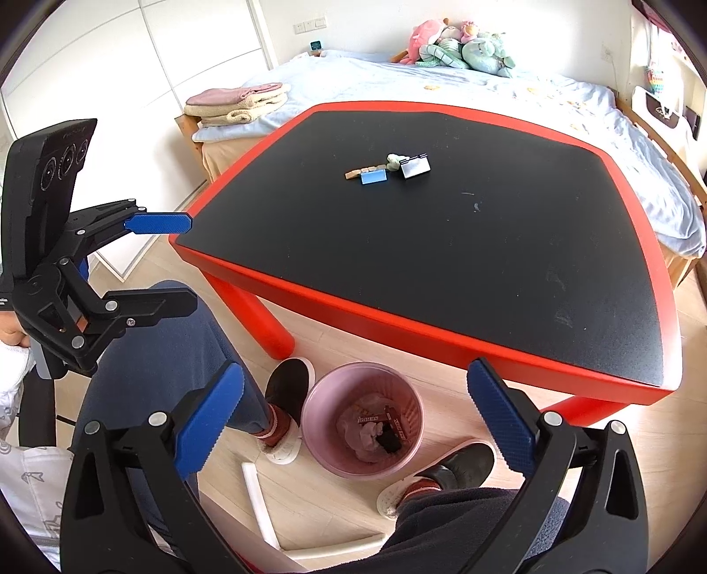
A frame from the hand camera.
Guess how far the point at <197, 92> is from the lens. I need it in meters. 1.100
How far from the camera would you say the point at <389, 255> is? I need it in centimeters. 25.2
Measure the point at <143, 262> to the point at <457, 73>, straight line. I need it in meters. 1.771
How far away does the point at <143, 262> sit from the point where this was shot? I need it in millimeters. 1106
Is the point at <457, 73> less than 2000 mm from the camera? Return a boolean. true
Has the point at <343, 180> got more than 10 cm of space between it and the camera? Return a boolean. true
